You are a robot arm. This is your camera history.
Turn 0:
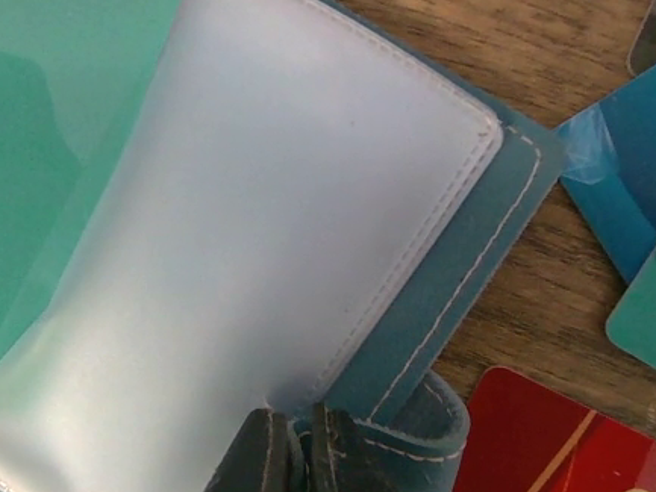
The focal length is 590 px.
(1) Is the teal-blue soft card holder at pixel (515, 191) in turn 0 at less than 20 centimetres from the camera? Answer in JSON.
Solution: {"result": true}
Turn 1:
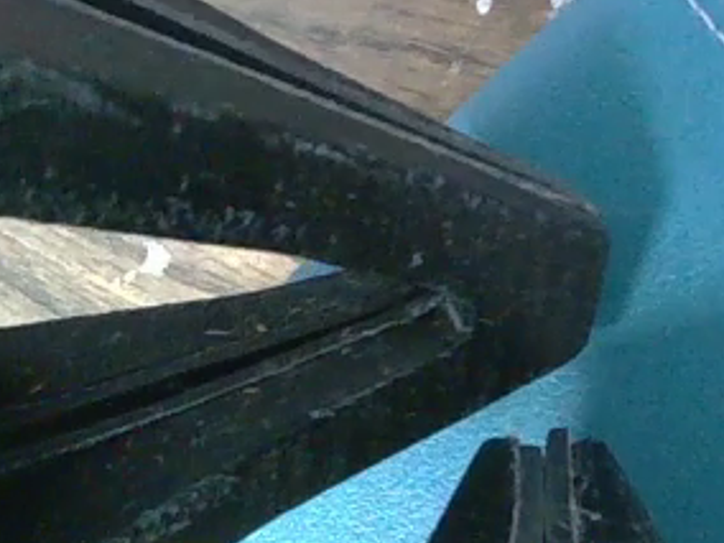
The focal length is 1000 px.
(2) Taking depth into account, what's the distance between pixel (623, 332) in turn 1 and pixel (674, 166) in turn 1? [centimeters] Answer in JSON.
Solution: {"result_cm": 1.8}
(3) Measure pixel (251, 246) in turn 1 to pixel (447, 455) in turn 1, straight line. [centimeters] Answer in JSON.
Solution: {"result_cm": 4.6}
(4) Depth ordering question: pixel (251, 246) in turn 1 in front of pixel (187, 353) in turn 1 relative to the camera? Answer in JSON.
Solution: {"result": true}
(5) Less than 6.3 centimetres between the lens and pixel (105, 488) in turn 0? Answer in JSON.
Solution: {"result": false}
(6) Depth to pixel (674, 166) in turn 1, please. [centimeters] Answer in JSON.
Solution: {"result_cm": 9.6}
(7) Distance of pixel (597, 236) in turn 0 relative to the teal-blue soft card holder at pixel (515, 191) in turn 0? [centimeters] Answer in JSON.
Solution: {"result_cm": 1.9}
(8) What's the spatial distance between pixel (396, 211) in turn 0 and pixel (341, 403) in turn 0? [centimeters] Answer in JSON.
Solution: {"result_cm": 3.1}
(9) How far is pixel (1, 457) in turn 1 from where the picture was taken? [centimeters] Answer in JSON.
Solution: {"result_cm": 9.2}
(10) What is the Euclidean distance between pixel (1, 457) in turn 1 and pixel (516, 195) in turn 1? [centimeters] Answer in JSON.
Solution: {"result_cm": 4.9}
